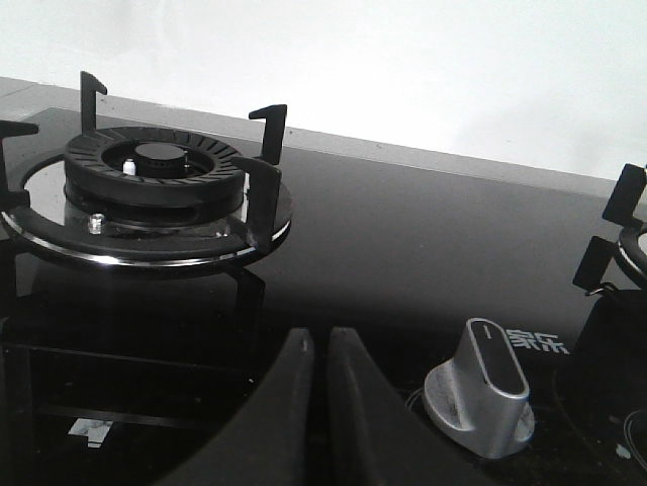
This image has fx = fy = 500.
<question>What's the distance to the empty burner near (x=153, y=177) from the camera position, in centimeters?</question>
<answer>30.6</answer>
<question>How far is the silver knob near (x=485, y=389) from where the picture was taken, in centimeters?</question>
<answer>16.9</answer>
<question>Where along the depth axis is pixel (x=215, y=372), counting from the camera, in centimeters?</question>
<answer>20.4</answer>
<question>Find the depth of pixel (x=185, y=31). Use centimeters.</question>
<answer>53.9</answer>
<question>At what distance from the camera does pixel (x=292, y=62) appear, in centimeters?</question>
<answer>55.4</answer>
